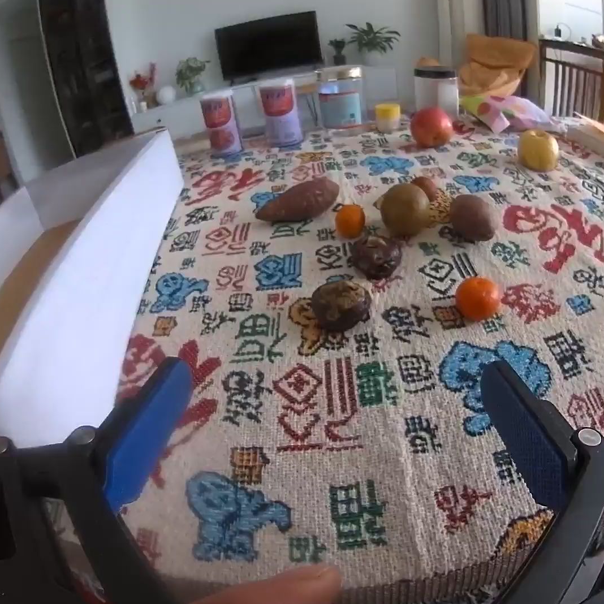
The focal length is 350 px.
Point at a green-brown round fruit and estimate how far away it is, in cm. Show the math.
Position in the image: (406, 204)
Opposite edges: (404, 183), (404, 236)
Size in the image = 236 − 183 = 53 px
True size ≈ 4.9 cm
Depth = focal length × true size / size in the image = 350 × 4.9 / 53 = 32.4 cm
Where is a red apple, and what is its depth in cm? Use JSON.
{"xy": [431, 125], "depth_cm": 49.4}
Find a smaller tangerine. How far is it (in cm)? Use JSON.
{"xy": [478, 298], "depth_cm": 22.7}
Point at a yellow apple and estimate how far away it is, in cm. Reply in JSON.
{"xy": [538, 148], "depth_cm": 41.1}
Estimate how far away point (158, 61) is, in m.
2.470
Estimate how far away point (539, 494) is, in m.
0.061
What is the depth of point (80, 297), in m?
0.195
